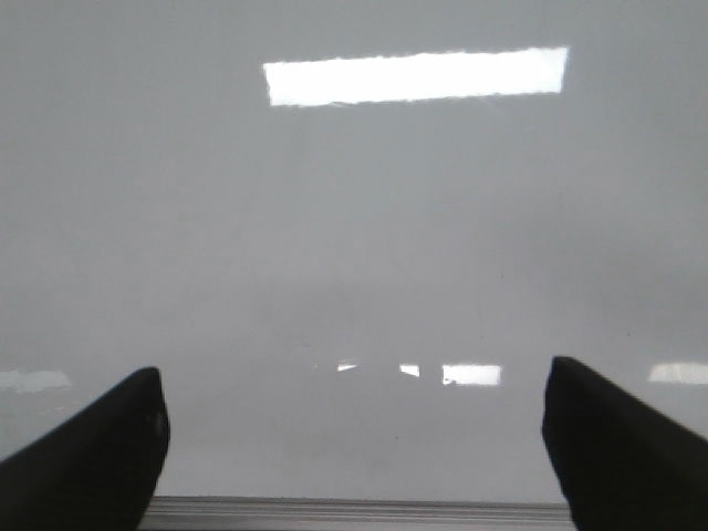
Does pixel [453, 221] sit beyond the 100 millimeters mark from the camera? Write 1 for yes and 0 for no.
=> 1
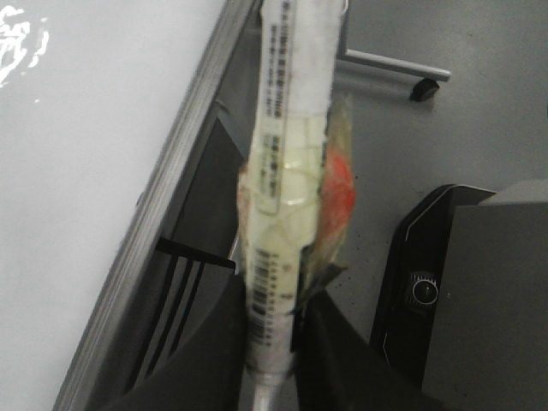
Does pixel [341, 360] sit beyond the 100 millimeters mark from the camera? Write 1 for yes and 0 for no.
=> 0
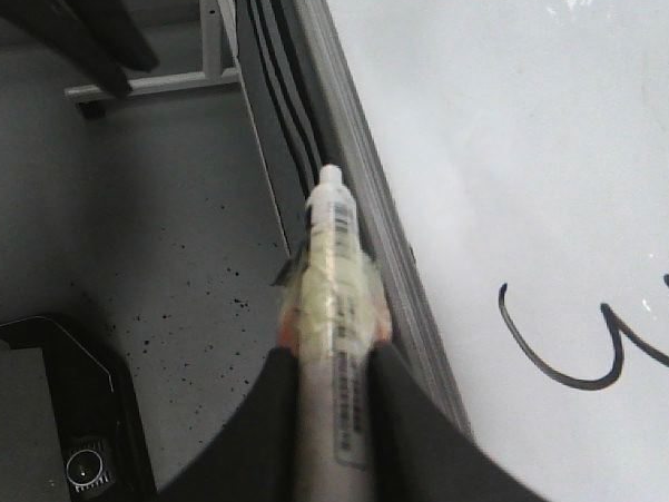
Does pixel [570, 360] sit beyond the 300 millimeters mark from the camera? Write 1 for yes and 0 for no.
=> 0
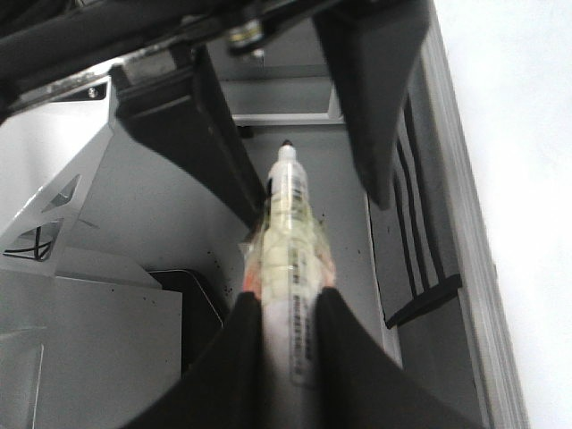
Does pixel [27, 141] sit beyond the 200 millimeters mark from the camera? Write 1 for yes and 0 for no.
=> 1
